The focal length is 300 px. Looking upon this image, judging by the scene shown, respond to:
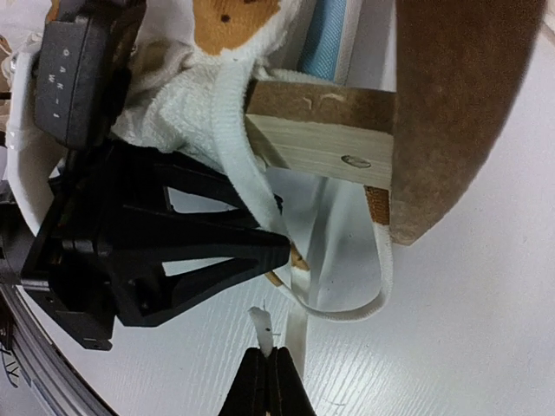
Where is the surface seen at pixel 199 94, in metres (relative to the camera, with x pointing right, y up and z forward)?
(-0.024, 0.038, 0.093)

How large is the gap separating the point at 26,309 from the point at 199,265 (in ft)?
1.198

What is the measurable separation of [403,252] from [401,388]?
89 millimetres

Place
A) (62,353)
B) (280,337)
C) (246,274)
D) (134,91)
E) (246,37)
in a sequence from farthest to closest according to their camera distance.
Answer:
(62,353)
(280,337)
(246,274)
(134,91)
(246,37)

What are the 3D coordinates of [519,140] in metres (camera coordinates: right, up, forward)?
(0.168, 0.046, 0.150)

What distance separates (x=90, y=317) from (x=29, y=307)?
0.398 m

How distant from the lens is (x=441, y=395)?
0.468 feet

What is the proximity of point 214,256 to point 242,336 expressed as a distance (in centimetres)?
11.0

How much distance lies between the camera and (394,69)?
0.191m

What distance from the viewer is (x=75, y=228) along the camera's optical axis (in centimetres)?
9.2

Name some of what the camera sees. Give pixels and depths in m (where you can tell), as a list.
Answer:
- end board (460, 113)
- wooden side rail (321, 129): 0.078 m

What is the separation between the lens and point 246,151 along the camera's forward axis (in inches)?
3.74

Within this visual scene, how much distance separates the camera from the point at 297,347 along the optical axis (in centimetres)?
18.3

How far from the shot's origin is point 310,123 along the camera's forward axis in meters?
0.077

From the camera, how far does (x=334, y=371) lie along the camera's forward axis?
0.173 meters

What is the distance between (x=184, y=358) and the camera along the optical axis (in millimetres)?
216

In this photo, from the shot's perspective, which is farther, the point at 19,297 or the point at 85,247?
the point at 19,297

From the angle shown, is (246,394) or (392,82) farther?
(392,82)
